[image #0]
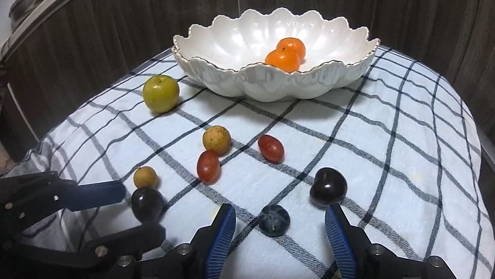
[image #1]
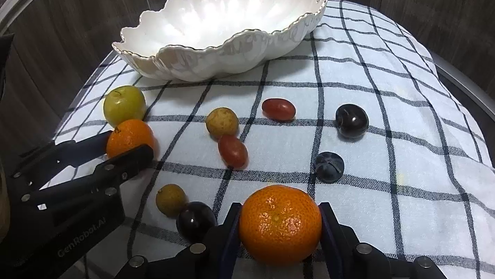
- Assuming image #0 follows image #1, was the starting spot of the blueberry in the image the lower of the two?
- No
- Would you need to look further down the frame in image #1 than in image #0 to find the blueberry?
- No
